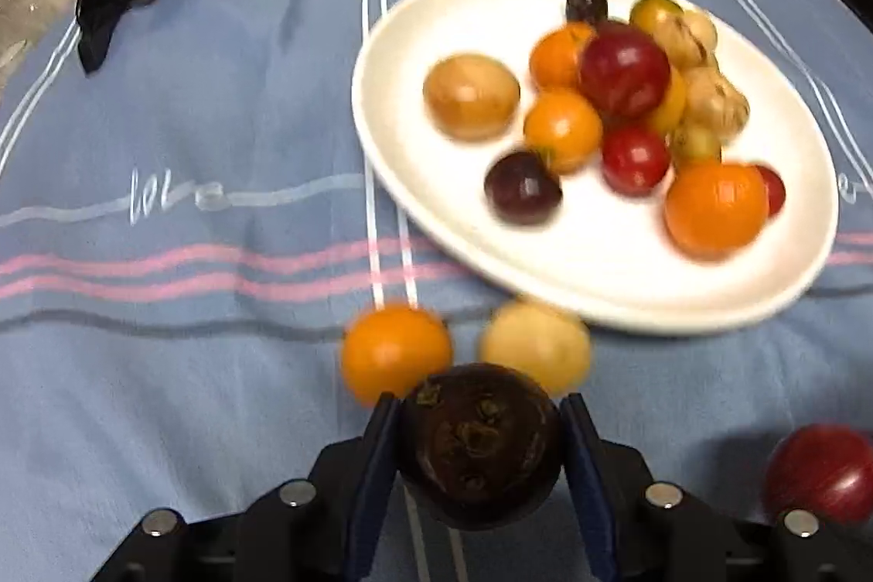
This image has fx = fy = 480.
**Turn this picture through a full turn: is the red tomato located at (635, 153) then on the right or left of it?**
right

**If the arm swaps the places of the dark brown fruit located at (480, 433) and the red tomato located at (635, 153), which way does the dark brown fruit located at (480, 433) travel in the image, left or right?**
right

